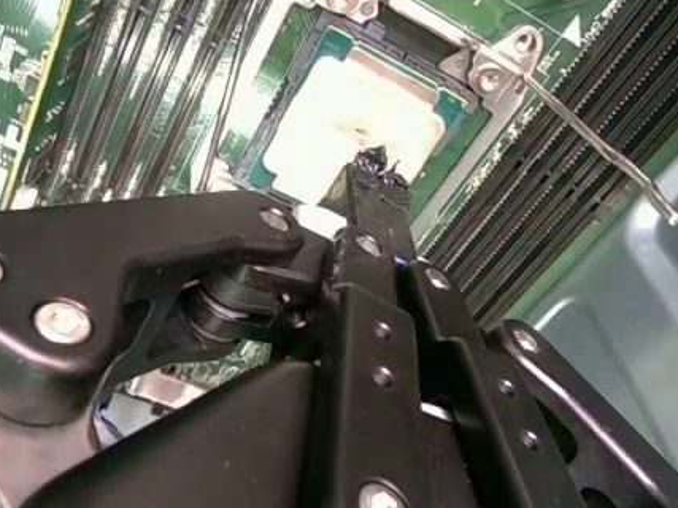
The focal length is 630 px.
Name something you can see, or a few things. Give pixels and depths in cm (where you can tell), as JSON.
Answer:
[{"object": "thin wire locking lever", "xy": [600, 148]}, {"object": "cpu", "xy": [353, 115], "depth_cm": 17.6}]

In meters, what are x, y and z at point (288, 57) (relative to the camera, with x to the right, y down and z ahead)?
(-0.014, -0.055, 0.173)

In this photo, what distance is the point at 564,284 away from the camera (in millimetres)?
218

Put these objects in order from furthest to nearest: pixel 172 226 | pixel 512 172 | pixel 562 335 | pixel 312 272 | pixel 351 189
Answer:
pixel 562 335 > pixel 512 172 > pixel 351 189 > pixel 312 272 > pixel 172 226

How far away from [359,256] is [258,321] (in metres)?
0.023

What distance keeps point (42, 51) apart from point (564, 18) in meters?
0.144

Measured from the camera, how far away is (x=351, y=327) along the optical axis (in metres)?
0.091

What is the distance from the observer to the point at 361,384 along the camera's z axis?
0.263 ft

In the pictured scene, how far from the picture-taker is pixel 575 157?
0.634ft

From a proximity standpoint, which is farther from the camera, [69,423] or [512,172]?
[512,172]

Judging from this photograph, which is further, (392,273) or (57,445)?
(392,273)

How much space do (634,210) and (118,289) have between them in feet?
0.579

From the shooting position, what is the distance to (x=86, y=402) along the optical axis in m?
0.070

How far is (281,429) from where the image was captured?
0.076 meters

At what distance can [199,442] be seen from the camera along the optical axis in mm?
68

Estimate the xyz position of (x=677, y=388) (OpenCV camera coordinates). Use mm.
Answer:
(87, 35, 165)

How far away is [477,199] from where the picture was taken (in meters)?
0.201

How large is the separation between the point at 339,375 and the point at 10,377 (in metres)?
0.038
